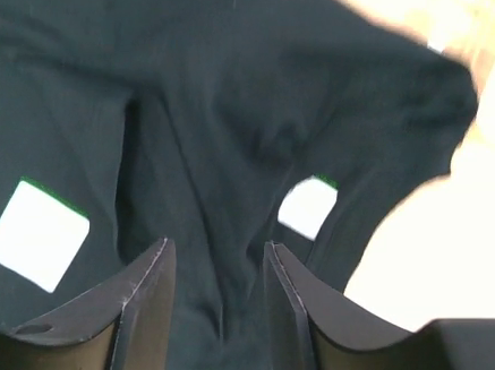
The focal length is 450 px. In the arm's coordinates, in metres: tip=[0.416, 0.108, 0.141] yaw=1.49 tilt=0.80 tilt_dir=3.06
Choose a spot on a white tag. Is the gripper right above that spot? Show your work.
White tag: pixel (37, 237)
Where the gripper would land: (218, 212)
Offset right in the picture: about -0.113 m
Offset up in the picture: about -0.016 m
Picture right, in the arm's axes = (cos(yaw), sin(yaw)) = (cos(1.49), sin(1.49)) = (0.081, 0.997)
Picture up, in the arm's axes = (-sin(yaw), cos(yaw)) = (-0.997, 0.081)
Move = offset right * picture right + offset up * picture up = -0.113 * (0.081, 0.997) + (-0.016) * (-0.997, 0.081) = (0.007, -0.114) m
Goal = tip + move = (0.416, 0.108) + (0.007, -0.114) = (0.423, -0.006) m
Distance to move = sqrt(0.007^2 + (-0.114)^2) = 0.114 m
Lined up (within 0.02 m)? 0.114 >= 0.02, so no
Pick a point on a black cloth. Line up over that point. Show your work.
Black cloth: pixel (146, 70)
Where the gripper would land: (218, 212)
Offset right in the picture: about -0.044 m
Offset up in the picture: about 0.085 m
Picture right, in the arm's axes = (cos(yaw), sin(yaw)) = (cos(1.49), sin(1.49)) = (0.081, 0.997)
Picture up, in the arm's axes = (-sin(yaw), cos(yaw)) = (-0.997, 0.081)
Move = offset right * picture right + offset up * picture up = -0.044 * (0.081, 0.997) + 0.085 * (-0.997, 0.081) = (-0.088, -0.037) m
Goal = tip + move = (0.416, 0.108) + (-0.088, -0.037) = (0.328, 0.071) m
Distance to move = sqrt((-0.088)^2 + (-0.037)^2) = 0.095 m
Lined up before the move (within 0.02 m)? 0.095 >= 0.02, so no
